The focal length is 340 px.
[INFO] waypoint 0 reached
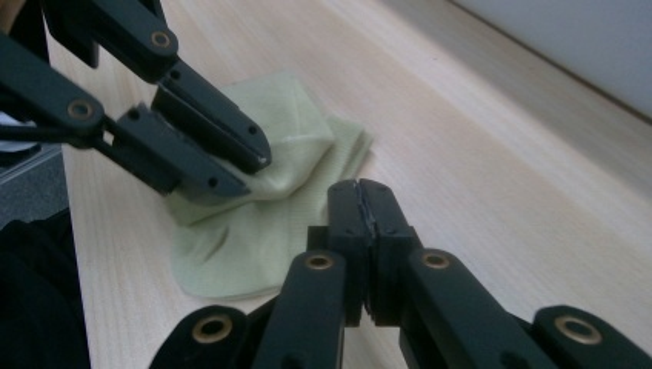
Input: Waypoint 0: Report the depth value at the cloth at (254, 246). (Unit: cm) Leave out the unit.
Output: 14.4
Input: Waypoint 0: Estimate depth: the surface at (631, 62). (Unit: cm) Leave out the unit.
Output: 13.4
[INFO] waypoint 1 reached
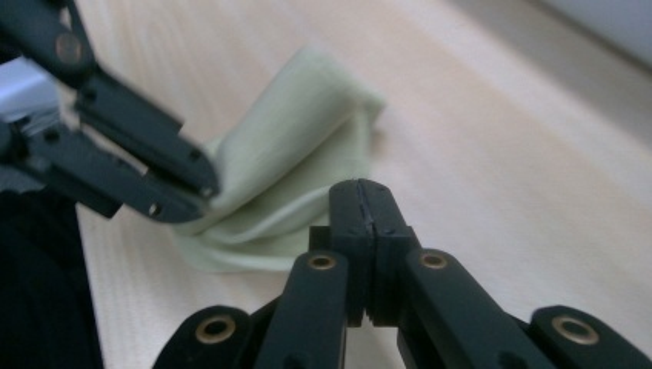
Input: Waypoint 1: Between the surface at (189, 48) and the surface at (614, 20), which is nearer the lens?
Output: surface at (614, 20)
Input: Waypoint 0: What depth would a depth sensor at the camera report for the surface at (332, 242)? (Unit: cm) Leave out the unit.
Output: 6.6
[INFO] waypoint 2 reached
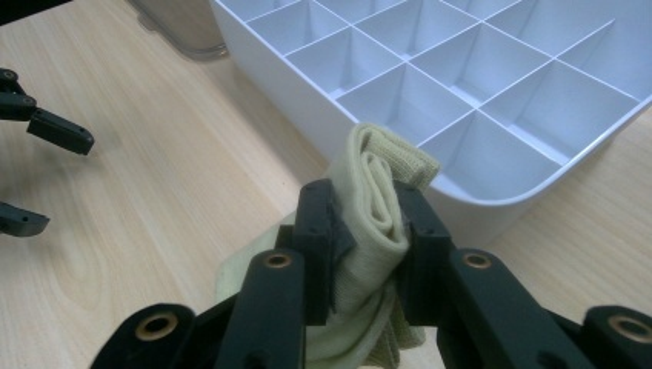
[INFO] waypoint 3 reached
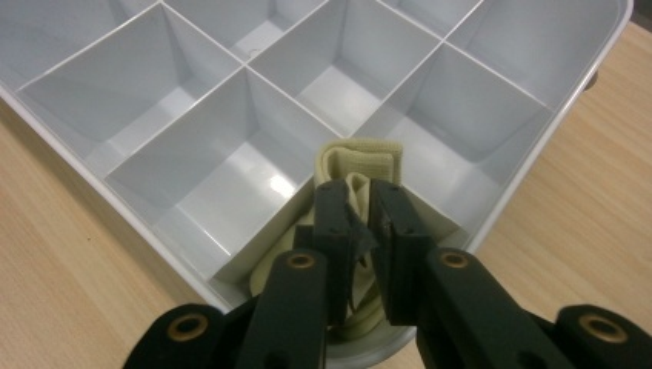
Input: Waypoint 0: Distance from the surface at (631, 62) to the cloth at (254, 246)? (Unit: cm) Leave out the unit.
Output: 17.1
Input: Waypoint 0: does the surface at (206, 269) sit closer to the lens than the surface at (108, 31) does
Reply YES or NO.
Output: NO
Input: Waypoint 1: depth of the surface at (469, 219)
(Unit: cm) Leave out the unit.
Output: 12.6
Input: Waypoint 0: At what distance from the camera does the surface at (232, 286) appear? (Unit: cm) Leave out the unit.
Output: 13.6
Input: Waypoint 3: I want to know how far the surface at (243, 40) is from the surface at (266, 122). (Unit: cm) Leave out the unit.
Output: 7.7
